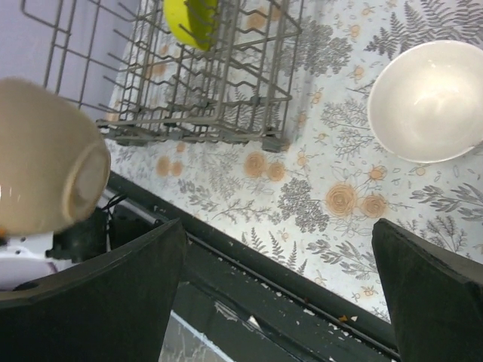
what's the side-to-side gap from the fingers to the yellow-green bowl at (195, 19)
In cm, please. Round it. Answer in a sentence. The left/right gap between the gripper fingers and the yellow-green bowl at (195, 19) measures 12 centimeters left.
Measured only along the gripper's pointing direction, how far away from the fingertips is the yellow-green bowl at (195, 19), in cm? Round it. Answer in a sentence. Counting only the direction the gripper points, the yellow-green bowl at (195, 19) is ahead of the jaw tips by 40 centimeters.
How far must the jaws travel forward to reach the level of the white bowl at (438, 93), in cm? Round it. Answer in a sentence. The remaining forward travel before the fingers are even with the white bowl at (438, 93) is 22 centimeters.
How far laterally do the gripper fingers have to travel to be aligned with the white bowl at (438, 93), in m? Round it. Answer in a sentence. The left/right displacement of the white bowl at (438, 93) relative to the tool tip is 0.17 meters right.
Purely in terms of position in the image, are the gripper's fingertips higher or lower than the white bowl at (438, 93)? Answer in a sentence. In the image, the gripper's fingertips appear lower than the white bowl at (438, 93).
